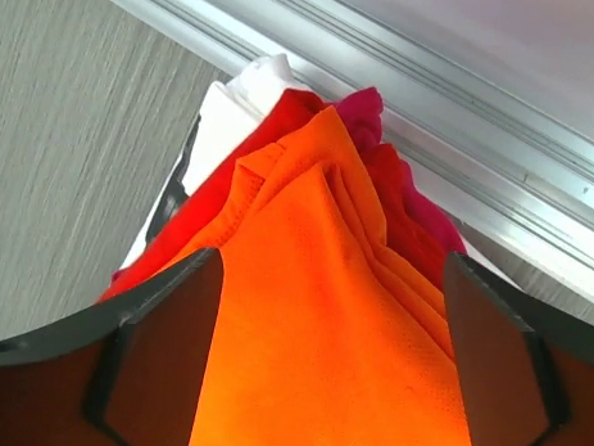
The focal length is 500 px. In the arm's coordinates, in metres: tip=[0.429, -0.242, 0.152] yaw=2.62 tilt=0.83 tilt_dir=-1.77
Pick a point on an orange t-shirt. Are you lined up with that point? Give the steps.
Orange t-shirt: pixel (331, 411)
Going straight down, the gripper lands at: (366, 244)
Error right in the image ≈ -0.016 m
Error up in the image ≈ -0.070 m
Image right, in the arm's axes = (cos(yaw), sin(yaw)) = (cos(2.62), sin(2.62)) = (-0.867, 0.498)
Image up, in the arm's axes = (-sin(yaw), cos(yaw)) = (-0.498, -0.867)
Move = error right × image right + error up × image up = -0.016 × (-0.867, 0.498) + (-0.070) × (-0.498, -0.867) = (0.049, 0.053) m
Goal = tip + move = (0.429, -0.242) + (0.049, 0.053) = (0.478, -0.189) m
Distance to move = √(0.049² + 0.053²) = 0.072 m
Lined up (within 0.02 m)? 0.072 ≥ 0.02, so no
